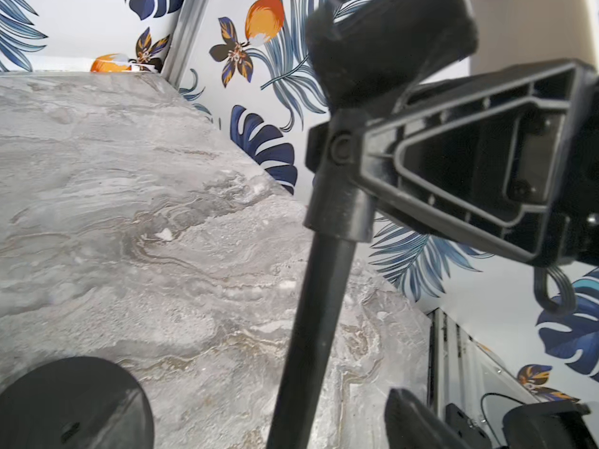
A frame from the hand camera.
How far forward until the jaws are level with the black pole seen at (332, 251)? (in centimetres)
3.1 centimetres.

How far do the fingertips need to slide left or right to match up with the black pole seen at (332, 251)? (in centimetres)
2.2 centimetres to the right.

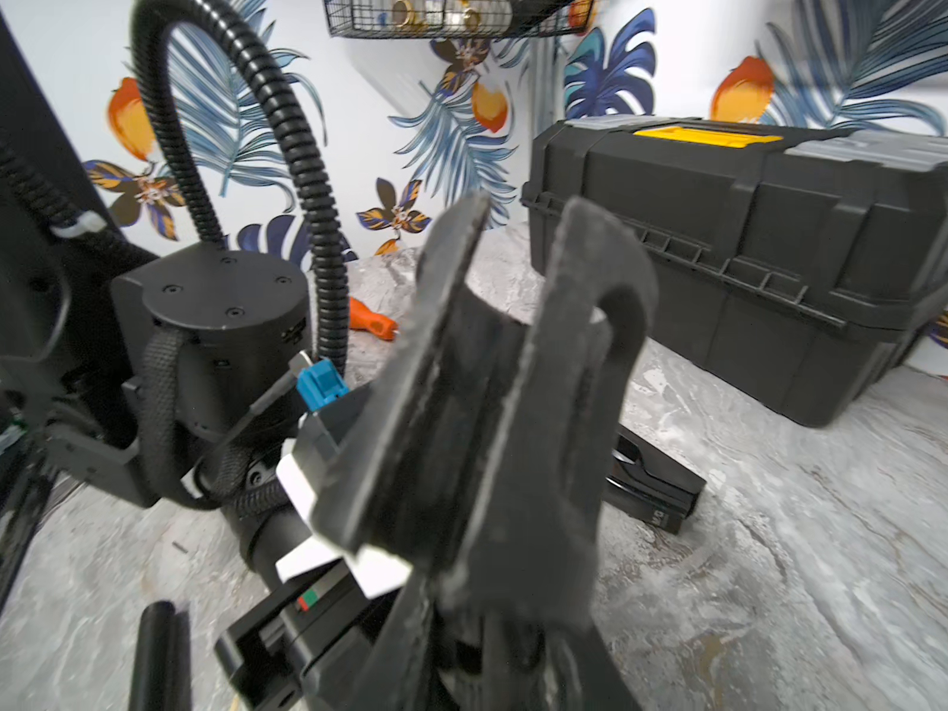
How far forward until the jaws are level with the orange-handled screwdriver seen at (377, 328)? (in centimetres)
35.5 centimetres.

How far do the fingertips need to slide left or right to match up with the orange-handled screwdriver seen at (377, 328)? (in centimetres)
13.6 centimetres to the left.

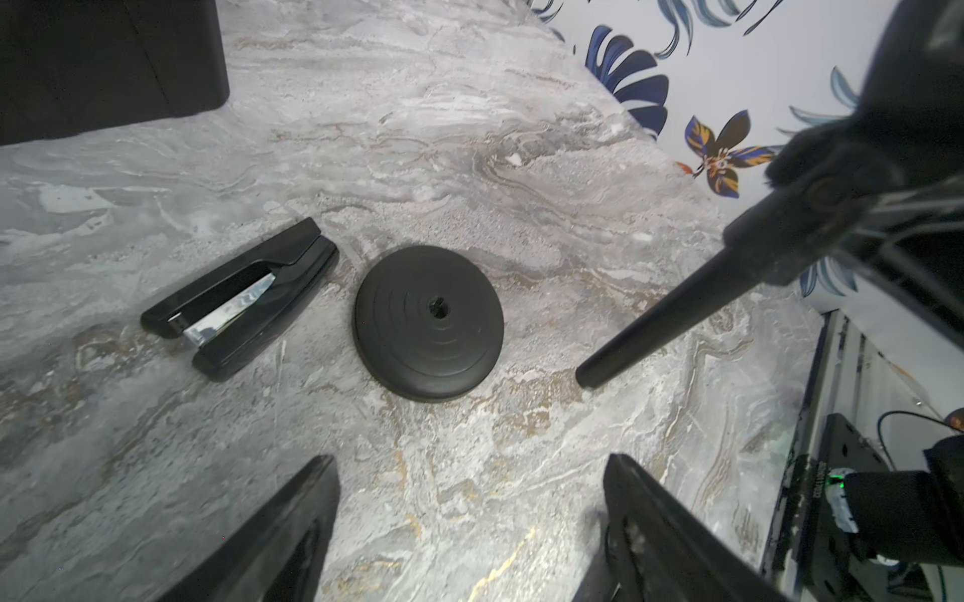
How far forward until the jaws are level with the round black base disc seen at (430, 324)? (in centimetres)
13.9 centimetres.

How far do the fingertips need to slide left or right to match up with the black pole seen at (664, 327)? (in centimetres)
8.0 centimetres to the right.

